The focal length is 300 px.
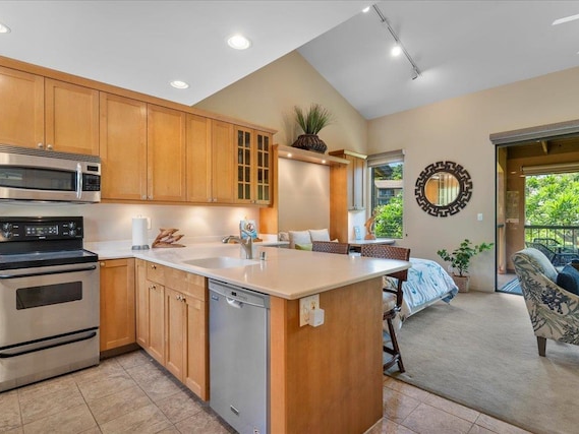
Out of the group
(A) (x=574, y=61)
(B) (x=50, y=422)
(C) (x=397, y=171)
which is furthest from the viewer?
(C) (x=397, y=171)

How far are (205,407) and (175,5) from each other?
2591 millimetres

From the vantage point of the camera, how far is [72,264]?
2.46 meters

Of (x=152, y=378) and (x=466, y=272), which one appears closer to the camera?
(x=152, y=378)

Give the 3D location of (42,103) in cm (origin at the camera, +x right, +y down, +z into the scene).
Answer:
(-204, -94, 259)

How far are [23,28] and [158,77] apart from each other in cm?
93

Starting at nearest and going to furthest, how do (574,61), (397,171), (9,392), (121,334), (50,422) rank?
(50,422) < (9,392) < (121,334) < (574,61) < (397,171)

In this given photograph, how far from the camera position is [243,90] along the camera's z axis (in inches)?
177

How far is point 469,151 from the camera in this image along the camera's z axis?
504 centimetres

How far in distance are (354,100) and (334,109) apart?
56 centimetres

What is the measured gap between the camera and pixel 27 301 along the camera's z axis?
90.7 inches

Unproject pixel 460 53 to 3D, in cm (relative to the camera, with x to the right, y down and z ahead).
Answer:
(257, -246, 440)

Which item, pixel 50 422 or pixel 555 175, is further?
pixel 555 175

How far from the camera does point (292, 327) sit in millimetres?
1311

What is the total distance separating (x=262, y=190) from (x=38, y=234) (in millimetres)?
2395

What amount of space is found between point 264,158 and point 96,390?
3.07 meters

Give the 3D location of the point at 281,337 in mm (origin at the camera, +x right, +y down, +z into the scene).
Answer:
(-32, 522, 1301)

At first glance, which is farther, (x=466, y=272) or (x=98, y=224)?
(x=466, y=272)

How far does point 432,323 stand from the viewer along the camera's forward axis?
3414mm

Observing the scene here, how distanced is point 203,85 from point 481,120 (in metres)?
4.52

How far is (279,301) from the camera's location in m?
1.31

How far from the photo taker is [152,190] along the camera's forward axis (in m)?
3.18

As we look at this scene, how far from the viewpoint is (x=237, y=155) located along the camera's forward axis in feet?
12.7
